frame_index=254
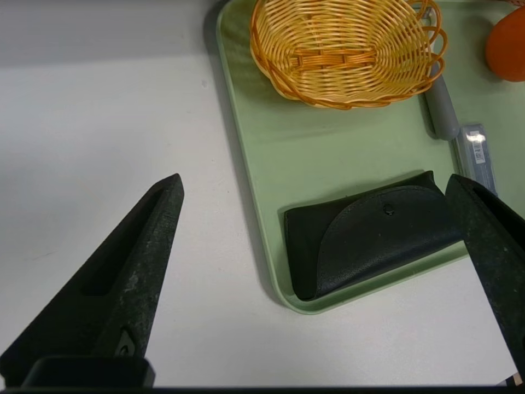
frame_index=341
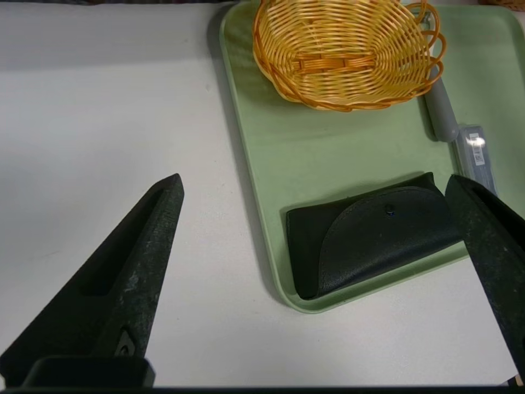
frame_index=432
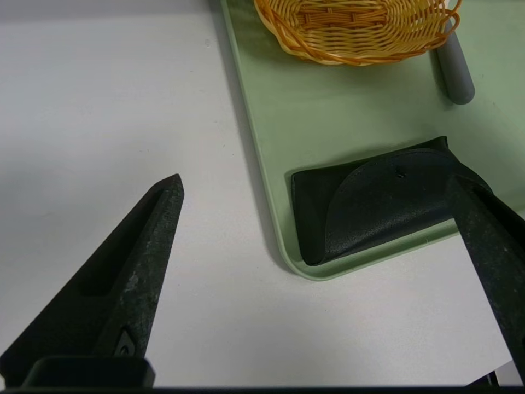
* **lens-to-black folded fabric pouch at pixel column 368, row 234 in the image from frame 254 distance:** 27.4 cm
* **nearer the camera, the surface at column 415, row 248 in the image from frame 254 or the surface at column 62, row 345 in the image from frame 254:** the surface at column 62, row 345 in the image from frame 254
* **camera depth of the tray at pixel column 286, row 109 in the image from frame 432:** 28.6 cm
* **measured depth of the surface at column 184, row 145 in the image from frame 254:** 27.7 cm
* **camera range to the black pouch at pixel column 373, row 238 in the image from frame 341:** 27.8 cm
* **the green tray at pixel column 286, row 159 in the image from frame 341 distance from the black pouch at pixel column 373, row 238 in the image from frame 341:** 9.8 cm
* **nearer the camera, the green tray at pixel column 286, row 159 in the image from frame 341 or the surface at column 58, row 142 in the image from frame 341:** the surface at column 58, row 142 in the image from frame 341
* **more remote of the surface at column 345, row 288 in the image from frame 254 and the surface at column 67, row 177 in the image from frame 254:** the surface at column 345, row 288 in the image from frame 254
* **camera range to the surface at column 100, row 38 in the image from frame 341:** 27.2 cm
